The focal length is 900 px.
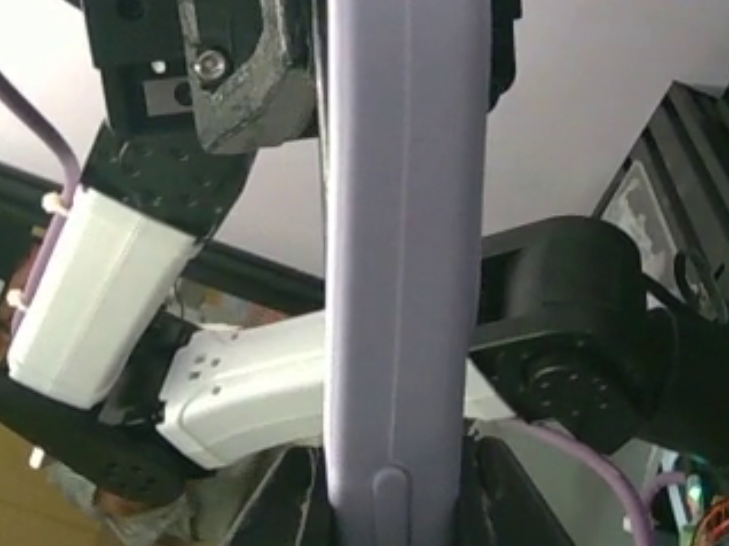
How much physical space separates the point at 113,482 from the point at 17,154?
1.190 ft

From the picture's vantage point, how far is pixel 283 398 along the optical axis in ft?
1.509

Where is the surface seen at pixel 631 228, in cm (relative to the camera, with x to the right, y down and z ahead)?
(19.7, -3.4, 66.2)

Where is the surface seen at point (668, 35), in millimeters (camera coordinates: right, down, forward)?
(230, -179, 661)

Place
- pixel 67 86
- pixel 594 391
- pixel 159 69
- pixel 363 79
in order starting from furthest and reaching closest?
pixel 67 86
pixel 594 391
pixel 159 69
pixel 363 79

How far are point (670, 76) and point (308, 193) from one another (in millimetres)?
305

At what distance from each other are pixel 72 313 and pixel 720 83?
51.4 cm

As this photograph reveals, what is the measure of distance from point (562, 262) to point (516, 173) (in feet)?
1.205

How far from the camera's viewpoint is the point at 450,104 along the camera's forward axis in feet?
0.228

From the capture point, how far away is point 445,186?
0.072 meters

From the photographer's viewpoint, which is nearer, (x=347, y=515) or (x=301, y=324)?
(x=347, y=515)

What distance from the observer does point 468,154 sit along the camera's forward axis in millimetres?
71

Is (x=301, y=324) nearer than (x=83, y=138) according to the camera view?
Yes

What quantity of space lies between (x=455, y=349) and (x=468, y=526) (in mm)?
14

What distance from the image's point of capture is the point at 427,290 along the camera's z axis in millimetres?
74

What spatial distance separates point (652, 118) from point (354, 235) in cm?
66.8

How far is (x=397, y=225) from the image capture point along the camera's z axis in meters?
0.072

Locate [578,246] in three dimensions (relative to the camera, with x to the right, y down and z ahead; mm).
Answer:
(95, -12, 399)

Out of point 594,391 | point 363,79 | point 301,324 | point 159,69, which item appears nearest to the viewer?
point 363,79

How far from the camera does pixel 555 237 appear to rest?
405 millimetres

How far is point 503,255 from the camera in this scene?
0.413 m

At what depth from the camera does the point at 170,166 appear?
335mm

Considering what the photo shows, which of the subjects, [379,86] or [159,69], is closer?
[379,86]
